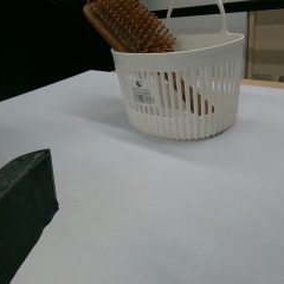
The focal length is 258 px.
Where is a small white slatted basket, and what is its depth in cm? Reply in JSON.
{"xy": [186, 83], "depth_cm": 26.2}
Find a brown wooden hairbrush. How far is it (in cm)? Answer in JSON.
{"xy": [130, 24], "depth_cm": 32.2}
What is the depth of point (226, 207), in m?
0.20
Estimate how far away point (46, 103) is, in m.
0.49
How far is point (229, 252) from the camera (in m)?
0.17
